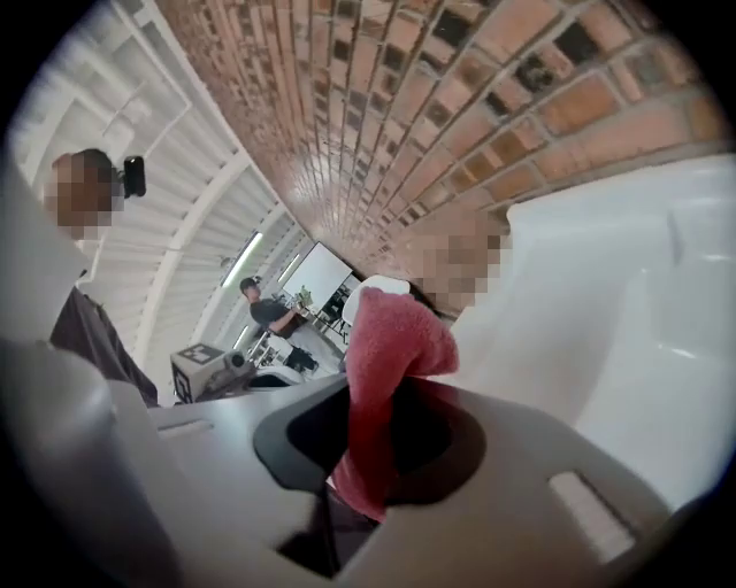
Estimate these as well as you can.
Quick one: depth of the spot at pixel <515, 358>? Give it in cm. Just the number. 16.7
Which object lies further away from the lens, the spot at pixel <300, 188> or the spot at pixel <332, 322>? spot at pixel <332, 322>
Depth estimate for the spot at pixel <238, 193>, please. Give it in cm. Just the number. 213.0
Give the 3D distance separating the spot at pixel <398, 360> and the spot at pixel <360, 400>. Give it in cm. Just the number. 2.9
Compared with the spot at pixel <499, 317>, is the spot at pixel <360, 400> farther from the camera? nope
